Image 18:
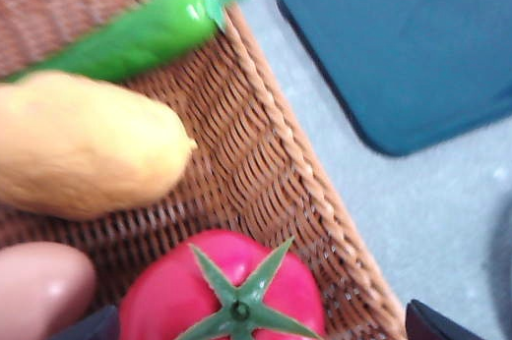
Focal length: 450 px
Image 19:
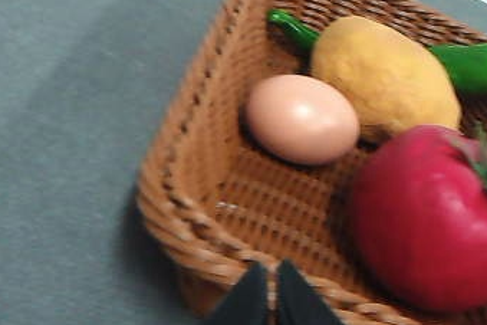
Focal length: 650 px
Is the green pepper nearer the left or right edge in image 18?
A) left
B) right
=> A
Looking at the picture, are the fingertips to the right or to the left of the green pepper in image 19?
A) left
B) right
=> A
